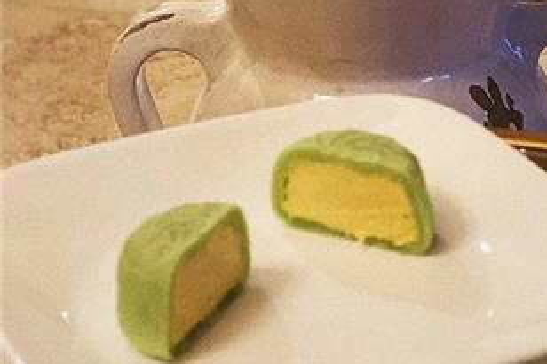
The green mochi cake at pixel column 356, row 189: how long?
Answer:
~4.5 centimeters.
